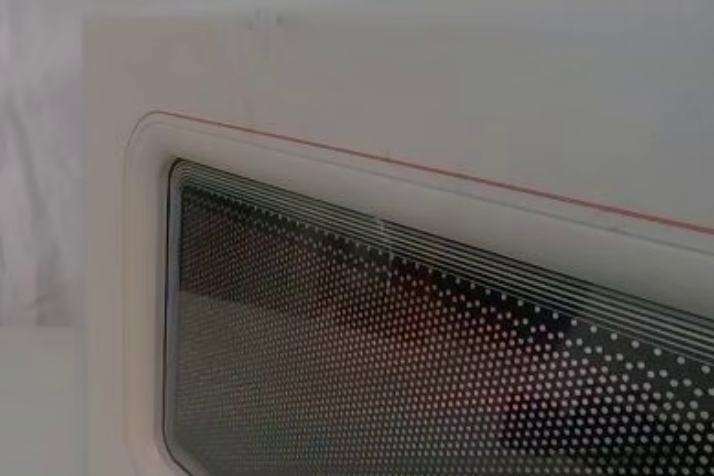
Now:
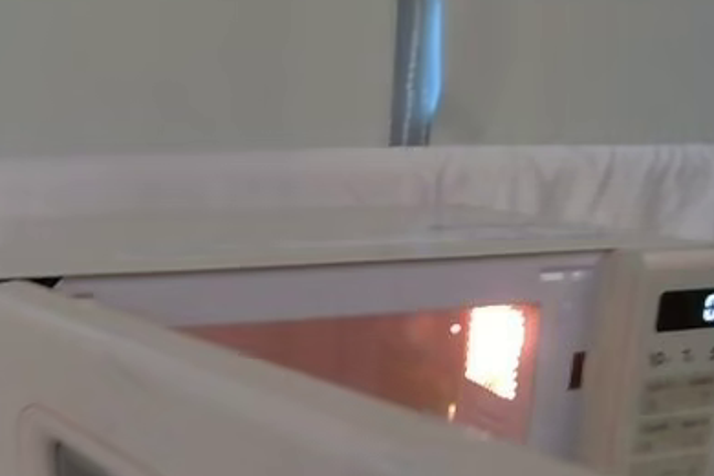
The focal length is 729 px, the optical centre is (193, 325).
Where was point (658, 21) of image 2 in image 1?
out of view
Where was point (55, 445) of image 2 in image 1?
[171, 165]
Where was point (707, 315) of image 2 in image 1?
out of view
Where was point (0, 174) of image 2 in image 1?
out of view
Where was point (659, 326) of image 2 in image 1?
out of view
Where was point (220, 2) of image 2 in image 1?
out of view
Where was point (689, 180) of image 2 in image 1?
out of view
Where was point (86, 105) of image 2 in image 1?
out of view
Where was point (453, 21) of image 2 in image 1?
out of view
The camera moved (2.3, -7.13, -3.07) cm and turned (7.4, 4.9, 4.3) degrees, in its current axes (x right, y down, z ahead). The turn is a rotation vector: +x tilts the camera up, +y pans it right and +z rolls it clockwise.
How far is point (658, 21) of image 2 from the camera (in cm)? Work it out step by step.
In image 1: out of view, so can't triangulate
Estimated depth ≈ 99.6 cm
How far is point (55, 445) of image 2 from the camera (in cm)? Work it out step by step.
In image 1: (171, 165)
Lens distortion: small
With the camera's turn undone = (171, 165) rotated by (-7.4, -4.9, -4.3) degrees = (101, 265)
Shift in y = 265 − 445 = -180 px
Pixels from centre = 265 − 325 = -60 px
Depth = (focal length × move down − pixels from centre × move ahead) / shift = (729 × (-7.13) − (-60) × (-3.07)) / (-180) = (-5197.77 − 184.2) / (-180) = -5381.97 / (-180) = 29.9 cm
